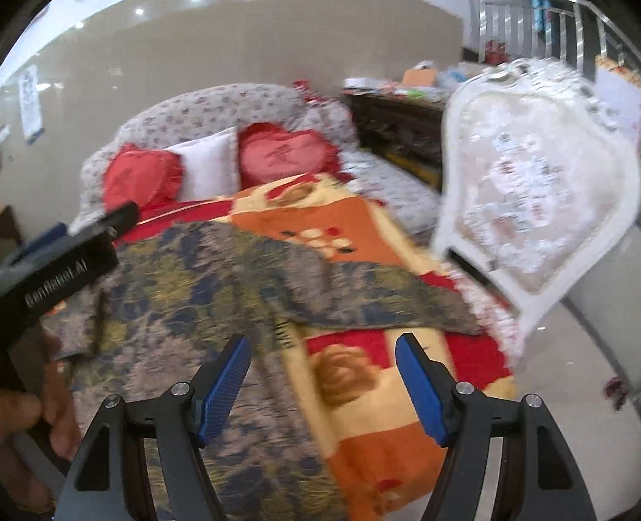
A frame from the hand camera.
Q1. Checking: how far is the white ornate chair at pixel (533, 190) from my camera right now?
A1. 36.2 centimetres

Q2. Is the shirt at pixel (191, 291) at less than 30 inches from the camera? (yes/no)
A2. yes

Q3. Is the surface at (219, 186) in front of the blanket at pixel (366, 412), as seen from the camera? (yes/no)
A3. no

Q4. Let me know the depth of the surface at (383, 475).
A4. 24.3 centimetres

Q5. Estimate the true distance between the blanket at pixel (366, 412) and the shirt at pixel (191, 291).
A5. 34.1 centimetres

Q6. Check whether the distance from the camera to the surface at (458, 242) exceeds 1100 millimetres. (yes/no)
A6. no

